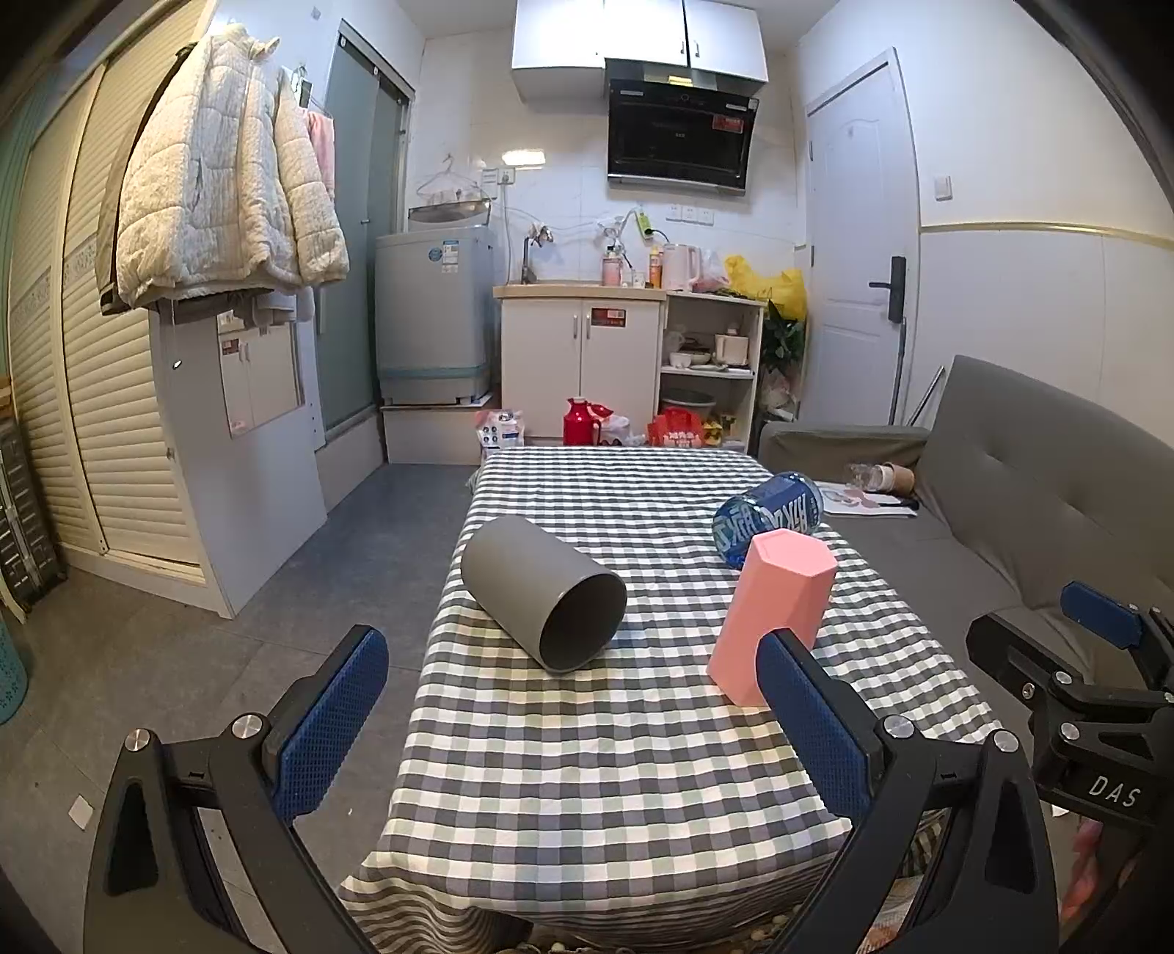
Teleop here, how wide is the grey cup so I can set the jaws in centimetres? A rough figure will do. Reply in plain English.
7 cm wide.

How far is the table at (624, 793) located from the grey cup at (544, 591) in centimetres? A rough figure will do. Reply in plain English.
Somewhere around 12 cm.

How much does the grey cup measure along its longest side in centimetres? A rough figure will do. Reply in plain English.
My estimate is 12 cm.

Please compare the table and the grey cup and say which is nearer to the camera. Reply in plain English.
Pretty sure it's the table.

